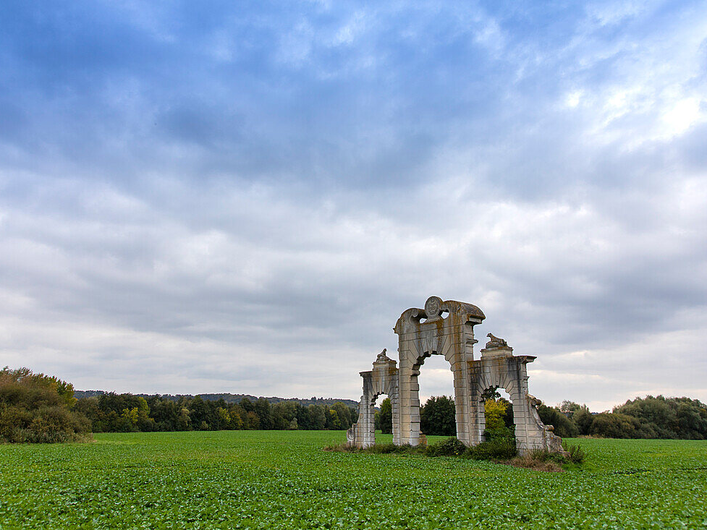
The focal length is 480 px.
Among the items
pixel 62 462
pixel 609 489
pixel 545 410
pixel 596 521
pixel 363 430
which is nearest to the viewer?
pixel 596 521

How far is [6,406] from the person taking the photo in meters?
38.0

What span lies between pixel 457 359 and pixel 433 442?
19.4m

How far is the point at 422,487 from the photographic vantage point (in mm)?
15698

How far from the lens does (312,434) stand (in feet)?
231

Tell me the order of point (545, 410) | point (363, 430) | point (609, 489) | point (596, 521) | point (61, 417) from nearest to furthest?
point (596, 521) < point (609, 489) < point (363, 430) < point (61, 417) < point (545, 410)

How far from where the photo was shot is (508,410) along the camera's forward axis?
181 ft

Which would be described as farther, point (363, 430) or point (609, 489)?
point (363, 430)

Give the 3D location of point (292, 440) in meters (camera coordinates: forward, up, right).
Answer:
(46.16, -17.20, -5.90)

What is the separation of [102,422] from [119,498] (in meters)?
73.1

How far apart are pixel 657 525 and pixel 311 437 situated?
163 ft

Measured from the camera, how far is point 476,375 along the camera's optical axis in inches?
990

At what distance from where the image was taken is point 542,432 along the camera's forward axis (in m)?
22.4

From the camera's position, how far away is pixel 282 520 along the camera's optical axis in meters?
11.5

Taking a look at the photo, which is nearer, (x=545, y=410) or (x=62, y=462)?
(x=62, y=462)

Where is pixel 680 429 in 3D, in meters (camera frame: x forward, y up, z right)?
(69.42, -24.13, 47.71)

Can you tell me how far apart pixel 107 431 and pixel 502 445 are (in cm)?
7156

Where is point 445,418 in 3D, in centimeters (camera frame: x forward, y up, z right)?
(6116, -1988, 1183)

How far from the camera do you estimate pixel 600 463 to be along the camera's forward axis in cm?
2392

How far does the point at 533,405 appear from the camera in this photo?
23049 millimetres

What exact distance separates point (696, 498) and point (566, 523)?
5684 mm

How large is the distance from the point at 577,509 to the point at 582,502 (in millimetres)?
993

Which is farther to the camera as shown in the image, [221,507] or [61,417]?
[61,417]
